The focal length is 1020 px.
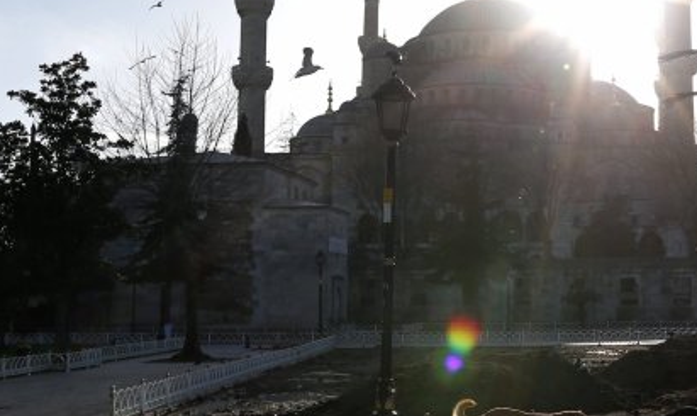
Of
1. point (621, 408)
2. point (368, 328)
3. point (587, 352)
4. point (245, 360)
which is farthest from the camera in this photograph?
point (368, 328)

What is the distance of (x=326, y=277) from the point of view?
40.2 m

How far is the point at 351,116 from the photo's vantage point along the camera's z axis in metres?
61.2

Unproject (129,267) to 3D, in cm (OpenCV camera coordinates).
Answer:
(-620, 171, 3130)

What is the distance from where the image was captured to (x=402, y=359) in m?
26.1

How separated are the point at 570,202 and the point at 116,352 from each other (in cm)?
3390

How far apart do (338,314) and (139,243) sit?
8356mm

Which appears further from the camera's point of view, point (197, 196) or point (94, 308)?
point (94, 308)

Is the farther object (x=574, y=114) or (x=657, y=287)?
(x=574, y=114)

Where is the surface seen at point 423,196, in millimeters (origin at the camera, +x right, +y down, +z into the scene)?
(3747, -592, 51082)

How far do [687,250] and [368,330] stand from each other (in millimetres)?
21087

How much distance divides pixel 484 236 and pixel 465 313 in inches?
137

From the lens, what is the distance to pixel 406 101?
10585mm

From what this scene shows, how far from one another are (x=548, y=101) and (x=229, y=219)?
35110 mm

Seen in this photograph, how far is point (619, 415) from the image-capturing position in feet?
44.2

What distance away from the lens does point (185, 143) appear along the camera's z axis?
2949 centimetres

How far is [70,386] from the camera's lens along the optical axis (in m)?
21.5

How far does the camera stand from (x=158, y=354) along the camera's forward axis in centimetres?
3216

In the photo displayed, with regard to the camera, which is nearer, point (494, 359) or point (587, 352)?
point (494, 359)

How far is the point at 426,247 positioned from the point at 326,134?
22191 millimetres

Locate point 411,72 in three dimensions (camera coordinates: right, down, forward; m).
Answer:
(4.03, -8.64, 65.20)

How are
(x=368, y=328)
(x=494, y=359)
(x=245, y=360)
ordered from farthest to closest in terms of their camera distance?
(x=368, y=328)
(x=245, y=360)
(x=494, y=359)

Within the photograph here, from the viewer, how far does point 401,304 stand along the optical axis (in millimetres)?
43897
